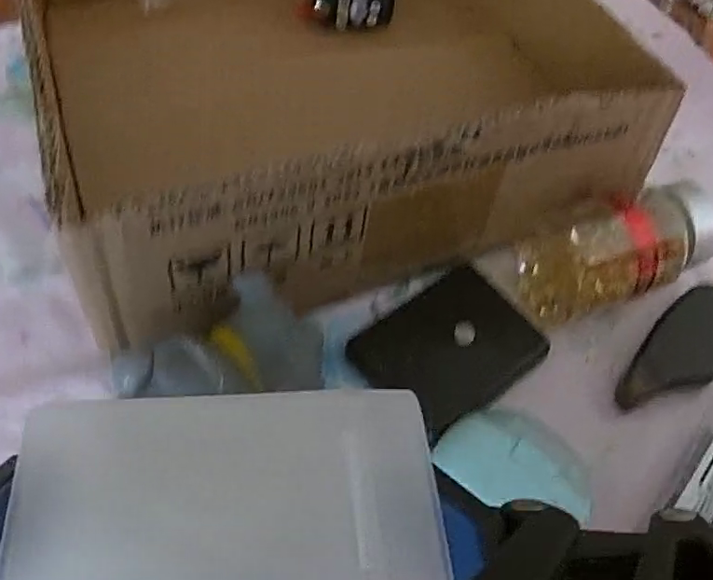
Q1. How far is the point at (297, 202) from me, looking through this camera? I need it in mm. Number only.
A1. 213

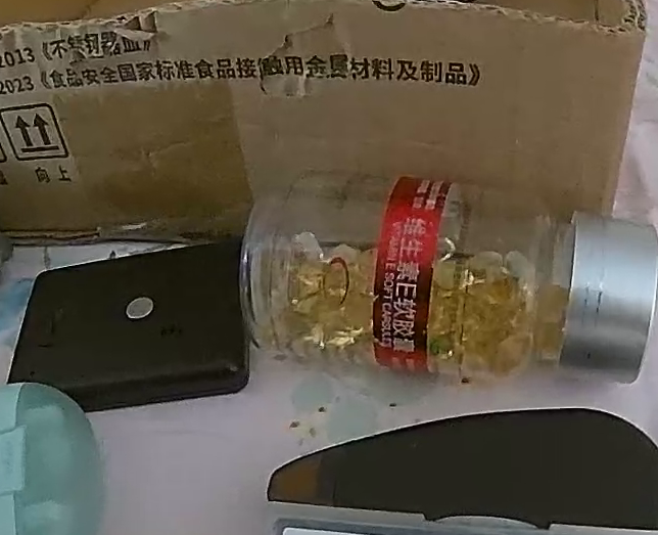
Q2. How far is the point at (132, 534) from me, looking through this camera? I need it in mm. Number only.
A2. 164

